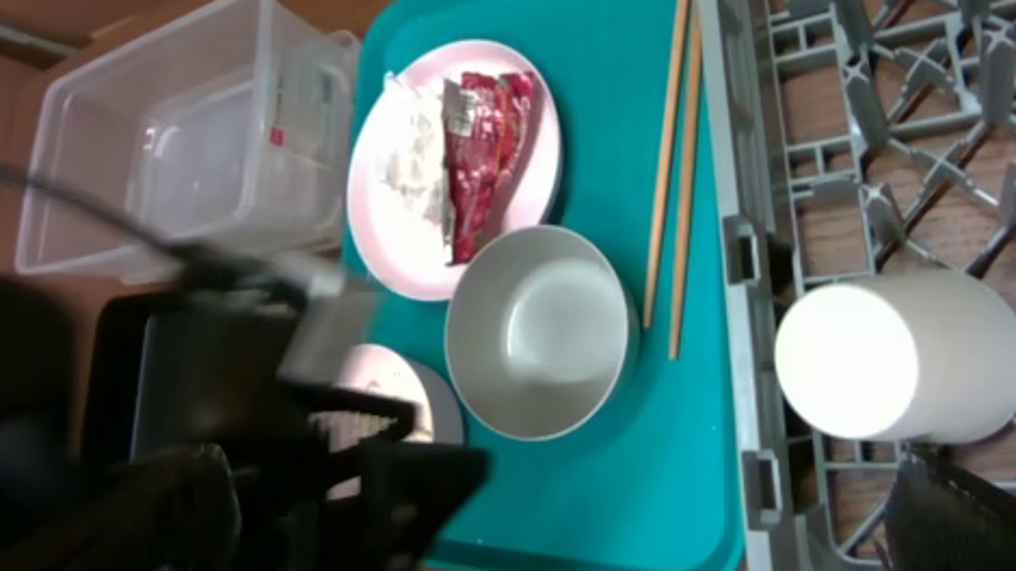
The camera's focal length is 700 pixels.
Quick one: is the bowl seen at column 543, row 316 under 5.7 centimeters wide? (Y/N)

N.

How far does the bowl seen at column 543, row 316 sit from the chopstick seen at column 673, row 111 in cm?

14.9

